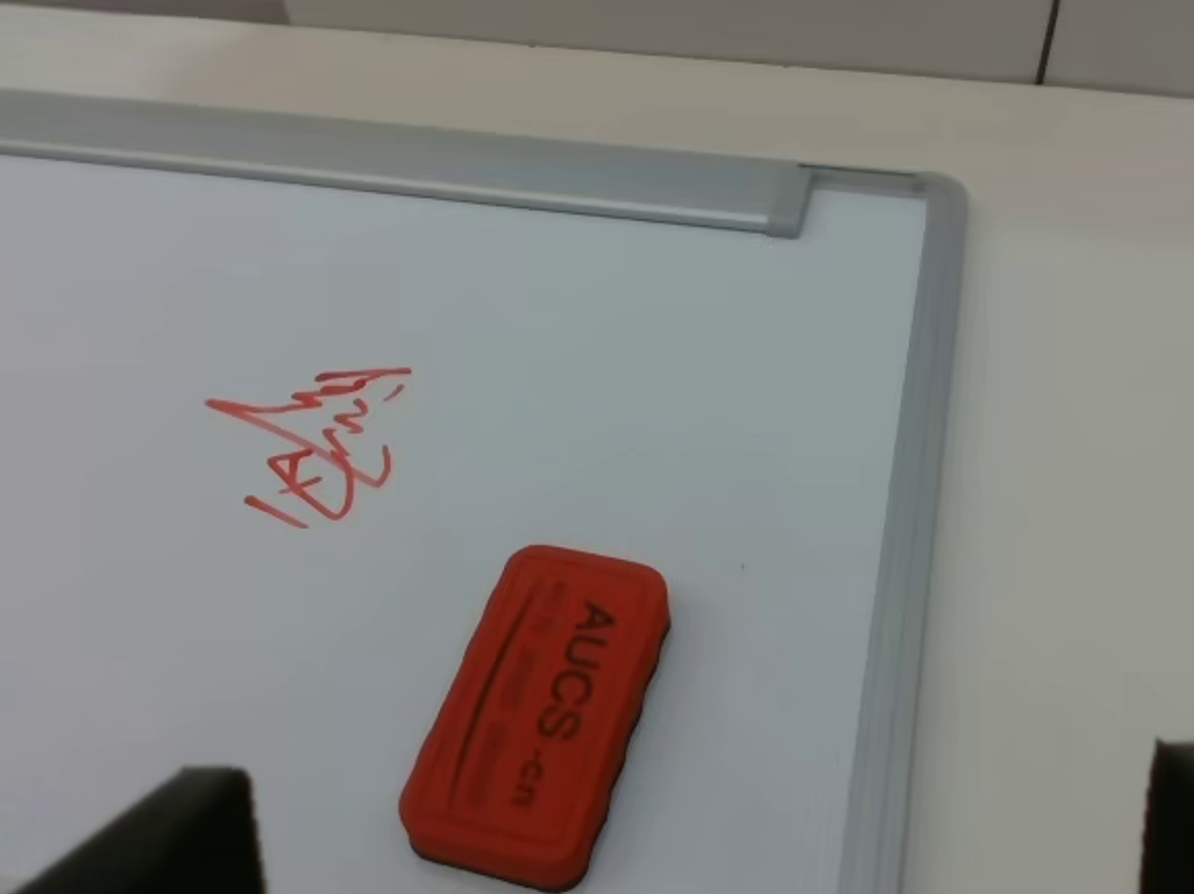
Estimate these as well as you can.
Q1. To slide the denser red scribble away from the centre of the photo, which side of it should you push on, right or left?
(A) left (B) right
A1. (B) right

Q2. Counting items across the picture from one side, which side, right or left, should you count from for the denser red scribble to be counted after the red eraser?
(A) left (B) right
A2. (B) right

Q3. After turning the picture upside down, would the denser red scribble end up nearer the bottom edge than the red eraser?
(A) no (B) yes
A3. (B) yes

